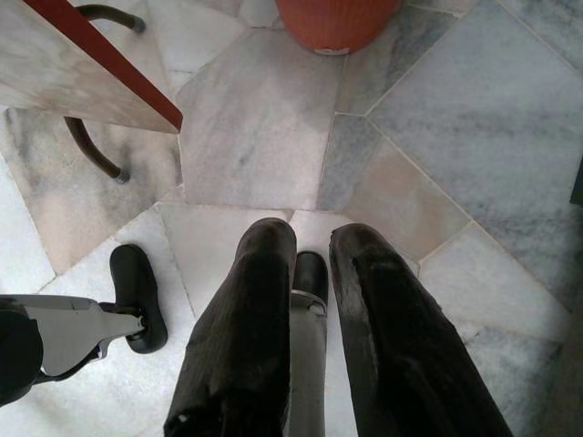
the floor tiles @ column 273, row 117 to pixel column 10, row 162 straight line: 51 centimeters
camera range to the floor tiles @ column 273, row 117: 66 centimeters
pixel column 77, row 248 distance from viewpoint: 69 centimeters
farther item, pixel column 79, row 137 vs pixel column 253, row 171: Pixel column 253, row 171
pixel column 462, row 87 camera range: 64 centimeters
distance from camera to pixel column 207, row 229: 67 centimeters
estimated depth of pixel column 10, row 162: 70 centimeters
